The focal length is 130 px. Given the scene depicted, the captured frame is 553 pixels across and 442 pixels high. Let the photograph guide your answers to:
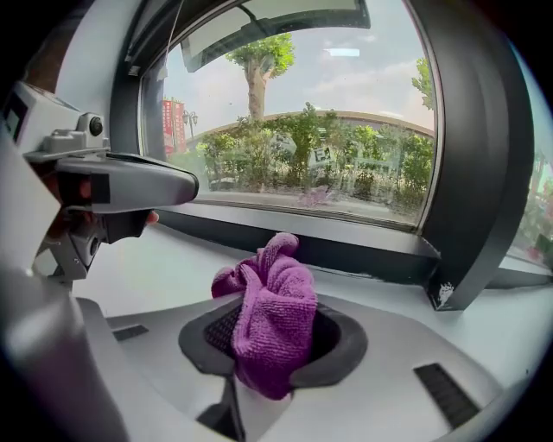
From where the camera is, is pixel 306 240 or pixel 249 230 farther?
pixel 249 230

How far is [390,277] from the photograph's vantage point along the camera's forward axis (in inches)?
5.55

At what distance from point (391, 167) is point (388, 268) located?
153 millimetres

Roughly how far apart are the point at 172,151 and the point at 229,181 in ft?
0.880

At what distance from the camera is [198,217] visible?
9.40 inches

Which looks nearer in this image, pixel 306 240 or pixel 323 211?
pixel 306 240

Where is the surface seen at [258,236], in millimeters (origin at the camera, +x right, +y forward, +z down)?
(-27, 198, 20)

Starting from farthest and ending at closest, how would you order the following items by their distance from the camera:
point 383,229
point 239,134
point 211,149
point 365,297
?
1. point 211,149
2. point 239,134
3. point 383,229
4. point 365,297

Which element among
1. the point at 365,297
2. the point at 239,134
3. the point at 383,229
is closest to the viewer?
the point at 365,297

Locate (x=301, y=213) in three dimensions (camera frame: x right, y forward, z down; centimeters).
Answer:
(4.5, 23.3, -1.8)

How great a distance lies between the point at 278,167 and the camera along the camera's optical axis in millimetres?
232

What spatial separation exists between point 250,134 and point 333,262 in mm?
270

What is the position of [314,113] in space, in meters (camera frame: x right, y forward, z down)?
(0.063, 0.171, -0.180)

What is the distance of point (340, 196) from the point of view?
21.1 centimetres

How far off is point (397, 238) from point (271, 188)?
0.233m

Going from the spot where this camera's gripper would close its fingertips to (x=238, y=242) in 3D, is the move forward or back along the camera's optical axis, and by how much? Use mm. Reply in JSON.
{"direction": "forward", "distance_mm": 112}

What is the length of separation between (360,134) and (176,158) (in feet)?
1.575

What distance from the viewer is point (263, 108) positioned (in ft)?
0.640

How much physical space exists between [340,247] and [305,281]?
95 millimetres

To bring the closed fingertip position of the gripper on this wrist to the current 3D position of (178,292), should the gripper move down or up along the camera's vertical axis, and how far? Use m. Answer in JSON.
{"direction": "down", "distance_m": 0.042}

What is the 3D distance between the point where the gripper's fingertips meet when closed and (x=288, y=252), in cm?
3.3

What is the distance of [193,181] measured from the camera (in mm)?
83

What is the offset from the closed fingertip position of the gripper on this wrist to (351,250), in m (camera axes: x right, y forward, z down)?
(0.102, 0.045, -0.019)

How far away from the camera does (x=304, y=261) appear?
0.601 ft

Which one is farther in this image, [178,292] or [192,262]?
[192,262]

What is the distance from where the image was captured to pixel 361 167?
179mm

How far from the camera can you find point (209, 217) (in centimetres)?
23.3
